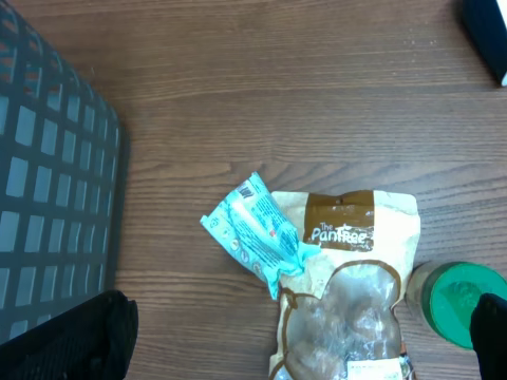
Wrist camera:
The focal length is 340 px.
In the image, to point at the snack pouch at (339, 334), up or down for the end effector? -> down
Gripper needs to go left or right to reach the teal packet? -> left
How much further along its pointing direction must the tool tip go to reach the level of the snack pouch at (339, 334)? -> 15.2 cm
Is the target, the snack pouch at (339, 334), left or right of where the fingers are? -> right
How far must the jaws travel forward to reach the level of the teal packet? -> 21.6 cm
